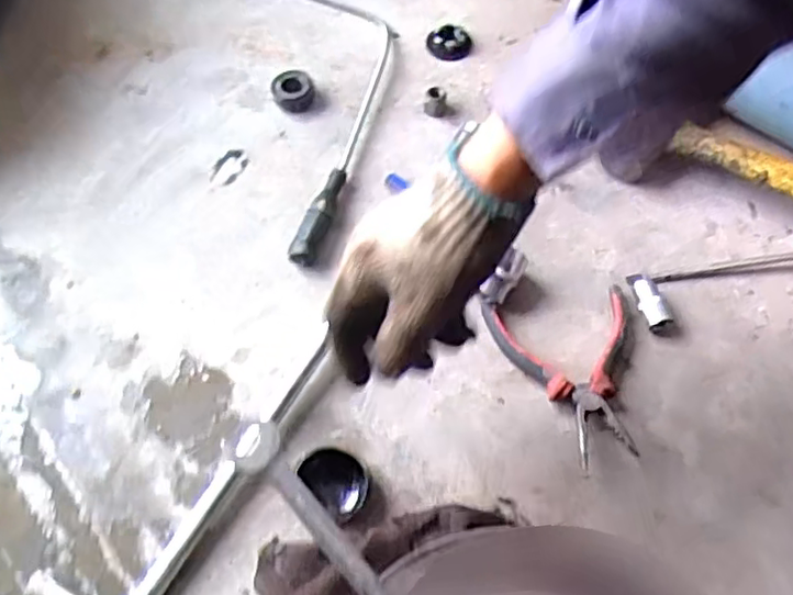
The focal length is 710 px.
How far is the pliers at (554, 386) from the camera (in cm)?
55.0
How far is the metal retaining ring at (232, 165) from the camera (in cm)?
67.2
